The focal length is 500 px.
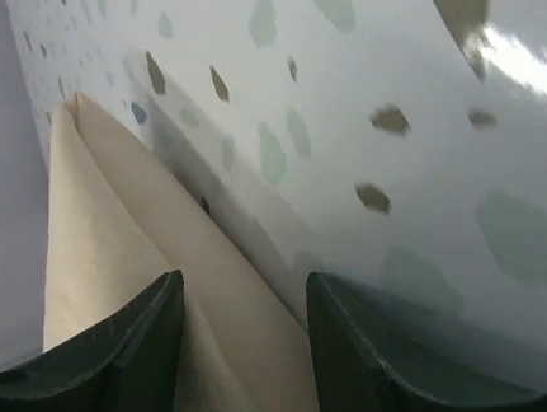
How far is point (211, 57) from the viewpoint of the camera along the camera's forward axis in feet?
0.536

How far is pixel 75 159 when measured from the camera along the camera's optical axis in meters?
0.187

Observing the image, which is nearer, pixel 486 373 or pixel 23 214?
pixel 486 373

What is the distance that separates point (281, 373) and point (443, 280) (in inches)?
2.45

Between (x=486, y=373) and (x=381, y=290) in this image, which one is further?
(x=381, y=290)

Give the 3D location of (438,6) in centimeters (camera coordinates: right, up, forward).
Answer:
(2.9, 3.5, 8.9)

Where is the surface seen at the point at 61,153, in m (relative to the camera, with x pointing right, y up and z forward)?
(-0.083, 0.021, 0.192)

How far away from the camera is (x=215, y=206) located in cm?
19.9

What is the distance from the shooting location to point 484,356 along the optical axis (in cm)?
10.6

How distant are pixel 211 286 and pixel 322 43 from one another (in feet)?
0.277

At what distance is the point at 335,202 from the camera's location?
0.132 m

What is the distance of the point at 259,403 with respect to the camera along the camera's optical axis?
13.7 centimetres

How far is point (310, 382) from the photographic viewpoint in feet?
0.490

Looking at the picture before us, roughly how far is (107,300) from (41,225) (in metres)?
0.615

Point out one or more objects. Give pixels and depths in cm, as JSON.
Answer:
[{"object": "pack", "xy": [113, 239], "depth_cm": 16.5}]

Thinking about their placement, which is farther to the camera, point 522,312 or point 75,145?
point 75,145

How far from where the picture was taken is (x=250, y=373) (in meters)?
0.145
